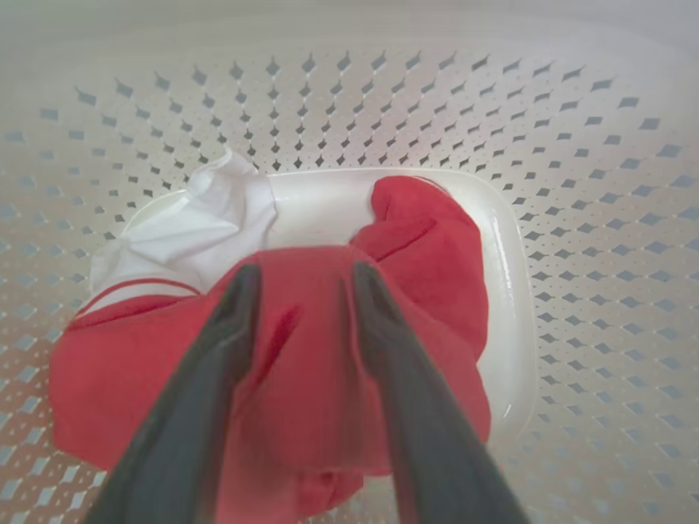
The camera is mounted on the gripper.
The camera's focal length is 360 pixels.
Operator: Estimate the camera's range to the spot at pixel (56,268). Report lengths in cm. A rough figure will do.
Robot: 14 centimetres.
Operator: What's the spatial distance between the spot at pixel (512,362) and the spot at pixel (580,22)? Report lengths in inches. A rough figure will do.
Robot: 8 inches.
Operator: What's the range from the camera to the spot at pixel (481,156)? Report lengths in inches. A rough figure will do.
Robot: 8 inches.
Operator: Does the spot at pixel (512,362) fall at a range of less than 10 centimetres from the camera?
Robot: No.
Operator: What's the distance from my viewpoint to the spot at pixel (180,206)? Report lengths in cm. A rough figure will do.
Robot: 20 centimetres.
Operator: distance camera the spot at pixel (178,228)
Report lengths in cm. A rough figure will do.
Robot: 20 centimetres.
